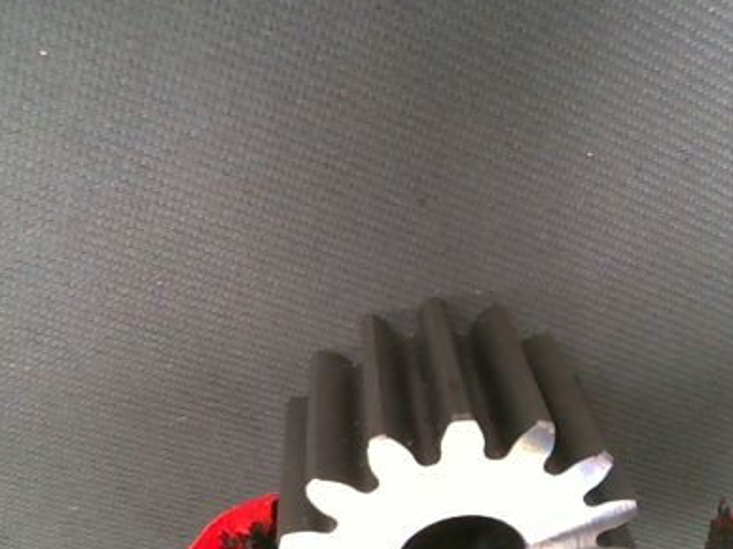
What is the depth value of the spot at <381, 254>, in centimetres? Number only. 9.2
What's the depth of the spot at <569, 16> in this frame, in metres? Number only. 0.081
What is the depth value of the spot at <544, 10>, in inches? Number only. 3.2
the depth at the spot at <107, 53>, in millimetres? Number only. 81
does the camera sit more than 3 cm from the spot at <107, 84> yes
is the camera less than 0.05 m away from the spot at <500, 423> no
